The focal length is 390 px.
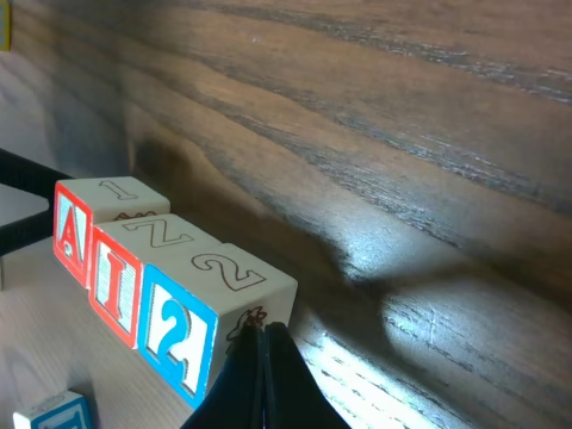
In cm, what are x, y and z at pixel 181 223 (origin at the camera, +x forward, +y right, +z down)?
(12.7, -3.5, 0.3)

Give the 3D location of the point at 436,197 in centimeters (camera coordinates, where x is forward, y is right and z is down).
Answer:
(8.3, 3.1, -0.4)

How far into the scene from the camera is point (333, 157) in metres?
0.097

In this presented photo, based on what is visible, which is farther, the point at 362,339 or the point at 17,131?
the point at 17,131

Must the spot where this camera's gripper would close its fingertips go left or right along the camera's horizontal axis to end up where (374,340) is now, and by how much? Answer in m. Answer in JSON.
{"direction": "right", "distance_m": 0.028}

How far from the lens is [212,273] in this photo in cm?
10.0

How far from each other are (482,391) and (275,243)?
0.059m

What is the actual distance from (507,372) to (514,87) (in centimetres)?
5.4

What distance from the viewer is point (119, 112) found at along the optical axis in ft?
0.512

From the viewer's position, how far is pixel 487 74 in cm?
7.5

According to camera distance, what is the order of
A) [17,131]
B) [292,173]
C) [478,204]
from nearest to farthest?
[478,204] → [292,173] → [17,131]

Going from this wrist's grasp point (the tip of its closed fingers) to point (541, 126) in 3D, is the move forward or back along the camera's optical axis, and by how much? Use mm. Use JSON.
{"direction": "back", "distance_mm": 24}

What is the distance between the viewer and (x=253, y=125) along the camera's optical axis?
0.112m

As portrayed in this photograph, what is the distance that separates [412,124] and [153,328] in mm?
81

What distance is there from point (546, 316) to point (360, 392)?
4.7cm

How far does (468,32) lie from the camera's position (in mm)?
76

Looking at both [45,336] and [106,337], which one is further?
[45,336]

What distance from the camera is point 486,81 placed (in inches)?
2.96

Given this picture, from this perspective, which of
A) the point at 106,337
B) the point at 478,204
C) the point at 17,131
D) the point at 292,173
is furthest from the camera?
the point at 17,131

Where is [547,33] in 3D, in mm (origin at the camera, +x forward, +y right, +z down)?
(69, 45, -31)

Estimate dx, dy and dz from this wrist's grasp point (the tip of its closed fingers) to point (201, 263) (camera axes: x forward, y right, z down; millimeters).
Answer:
(9, -16, -21)

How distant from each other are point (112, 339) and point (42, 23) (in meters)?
0.169

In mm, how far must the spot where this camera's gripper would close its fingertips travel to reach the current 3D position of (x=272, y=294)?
15

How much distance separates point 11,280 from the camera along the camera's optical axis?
0.920 feet

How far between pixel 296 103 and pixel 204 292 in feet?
0.176

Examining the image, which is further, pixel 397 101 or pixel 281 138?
pixel 281 138

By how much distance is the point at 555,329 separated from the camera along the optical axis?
0.073 metres
